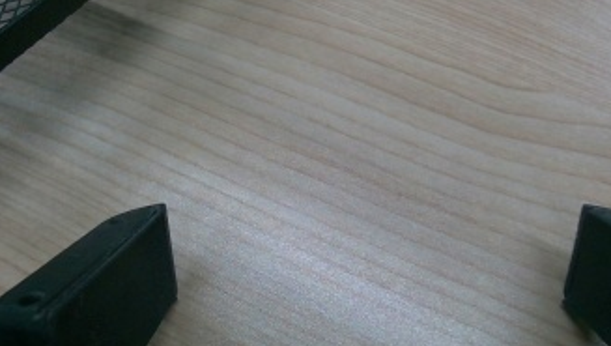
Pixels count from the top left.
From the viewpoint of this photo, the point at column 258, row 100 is 12.6 cm away.
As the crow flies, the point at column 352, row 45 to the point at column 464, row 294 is 8.4 cm.
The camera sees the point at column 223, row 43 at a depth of 13.7 cm.
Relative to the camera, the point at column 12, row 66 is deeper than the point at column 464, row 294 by 4.2 cm.
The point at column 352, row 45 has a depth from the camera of 13.4 cm.
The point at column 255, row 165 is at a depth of 11.5 cm.
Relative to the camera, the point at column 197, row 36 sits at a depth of 13.9 cm.
